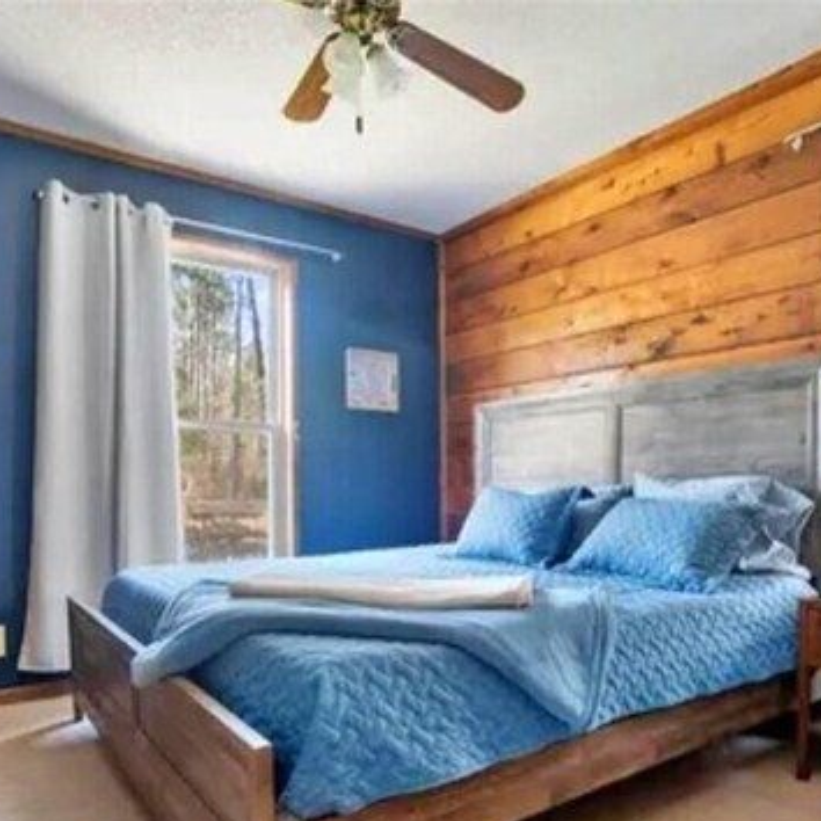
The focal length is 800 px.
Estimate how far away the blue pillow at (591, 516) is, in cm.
331.6
